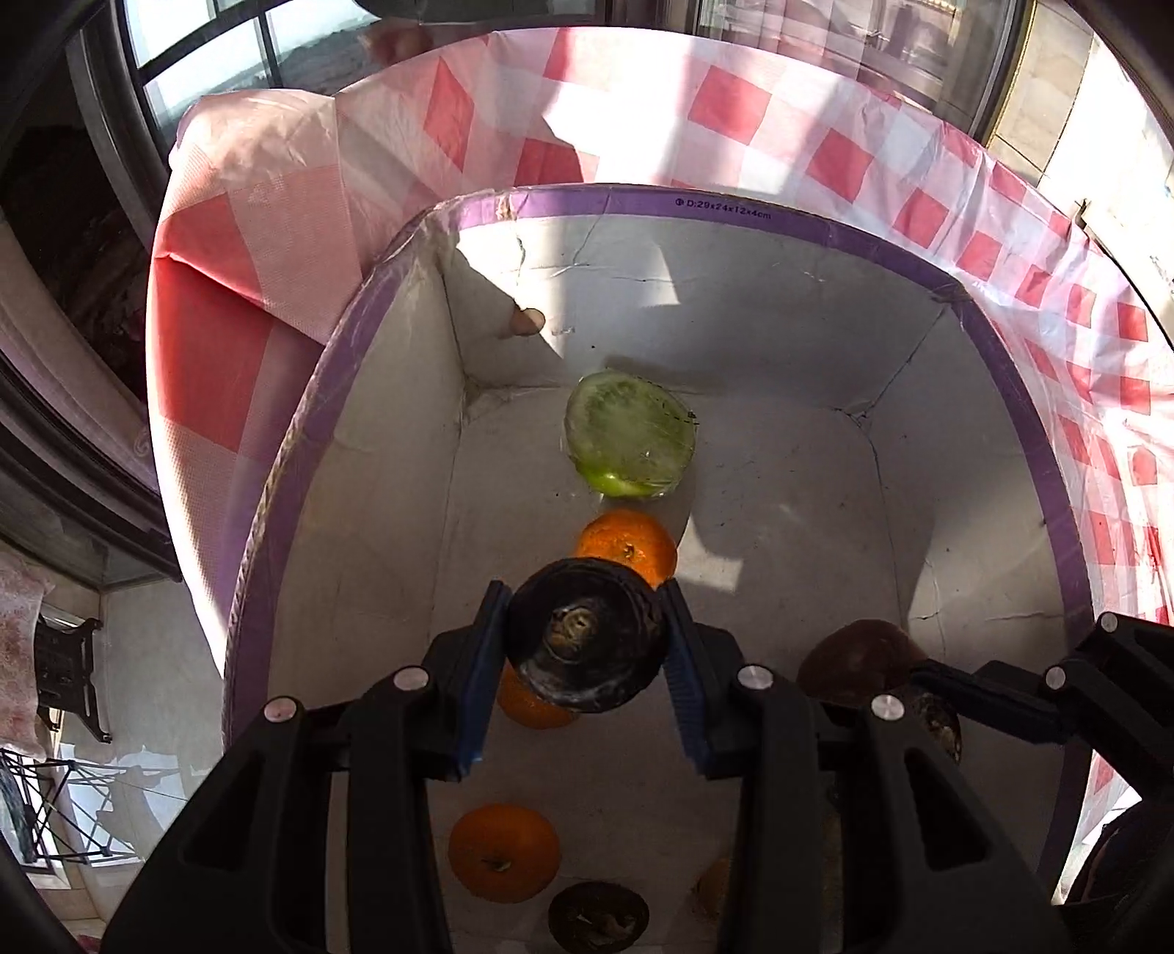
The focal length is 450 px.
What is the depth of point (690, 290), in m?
0.188
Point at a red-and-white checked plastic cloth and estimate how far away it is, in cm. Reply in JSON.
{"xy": [287, 194], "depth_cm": 8.3}
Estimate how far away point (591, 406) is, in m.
0.199
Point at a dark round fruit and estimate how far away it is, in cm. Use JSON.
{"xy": [585, 624], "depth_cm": 10.2}
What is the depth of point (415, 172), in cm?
16.0
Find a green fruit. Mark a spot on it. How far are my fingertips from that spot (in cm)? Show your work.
Where the fingertips would meet: pixel (584, 601), depth ≈ 13.1 cm
Green fruit: pixel (629, 435), depth ≈ 19.6 cm
Ahead = object depth - fingertip depth = 19.6 - 13.1 = 6.5 cm
Right of the fingertips ≈ 2.0 cm
Down from the fingertips ≈ -5.6 cm
Total distance = √(ahead² + right² + down²) = √(6.5² + 2.0² + (-5.6)²) = 8.8 cm
